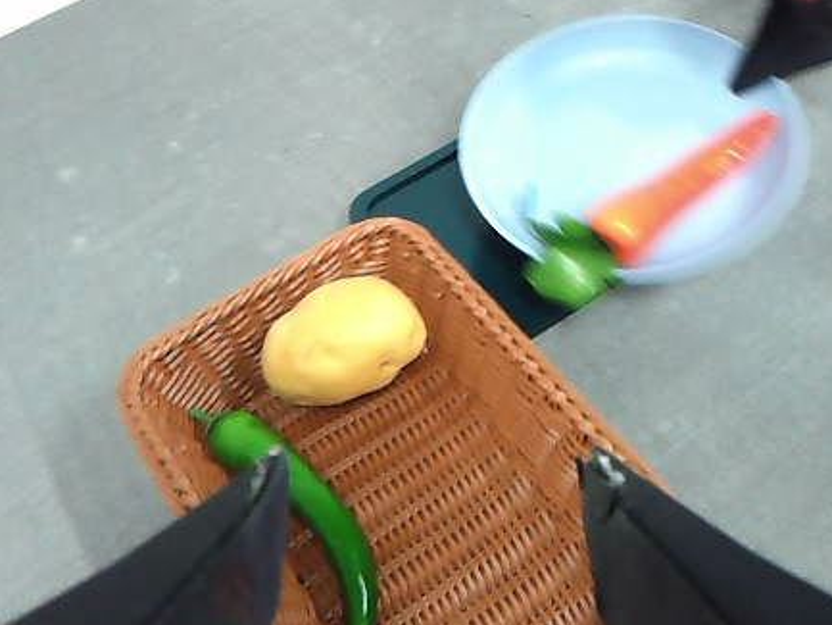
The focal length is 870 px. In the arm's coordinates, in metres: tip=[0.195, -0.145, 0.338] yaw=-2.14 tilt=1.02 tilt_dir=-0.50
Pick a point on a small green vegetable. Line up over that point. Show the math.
Small green vegetable: at (241, 437)
Spot straight below the gripper: below the image
Offset right in the image ≈ -0.140 m
Offset up in the image ≈ 0.172 m
Image right, in the arm's axes = (cos(yaw), sin(yaw)) = (cos(-2.14), sin(-2.14)) = (-0.539, -0.842)
Image up, in the arm's axes = (-sin(yaw), cos(yaw)) = (0.842, -0.539)
Move = offset right × image right + offset up × image up = -0.140 × (-0.539, -0.842) + 0.172 × (0.842, -0.539) = (0.220, 0.025) m
Goal = tip + move = (0.195, -0.145) + (0.220, 0.025) = (0.415, -0.120) m
Length of the move = √(0.220² + 0.025²) = 0.221 m
Lined up before moving (within 0.02 m)? 0.221 ≥ 0.02, so no
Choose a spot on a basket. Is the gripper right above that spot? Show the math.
Basket: at (454, 460)
Spot straight below the gripper: below the image
Offset right in the image ≈ -0.028 m
Offset up in the image ≈ 0.168 m
Image right, in the arm's axes = (cos(yaw), sin(yaw)) = (cos(-2.14), sin(-2.14)) = (-0.539, -0.842)
Image up, in the arm's axes = (-sin(yaw), cos(yaw)) = (0.842, -0.539)
Move = offset right × image right + offset up × image up = -0.028 × (-0.539, -0.842) + 0.168 × (0.842, -0.539) = (0.157, -0.067) m
Goal = tip + move = (0.195, -0.145) + (0.157, -0.067) = (0.352, -0.212) m
Length of the move = √(0.157² + (-0.067)²) = 0.171 m
Lined up (within 0.02 m)? 0.171 ≥ 0.02, so no
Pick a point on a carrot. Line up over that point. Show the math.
Carrot: at (635, 216)
Spot straight below the gripper: below the image
Offset right in the image ≈ 0.090 m
Offset up in the image ≈ 0.318 m
Image right, in the arm's axes = (cos(yaw), sin(yaw)) = (cos(-2.14), sin(-2.14)) = (-0.539, -0.842)
Image up, in the arm's axes = (-sin(yaw), cos(yaw)) = (0.842, -0.539)
Move = offset right × image right + offset up × image up = 0.090 × (-0.539, -0.842) + 0.318 × (0.842, -0.539) = (0.219, -0.247) m
Goal = tip + move = (0.195, -0.145) + (0.219, -0.247) = (0.414, -0.392) m
Length of the move = √(0.219² + (-0.247)²) = 0.330 m
Lined up before moving (within 0.02 m)? 0.330 ≥ 0.02, so no
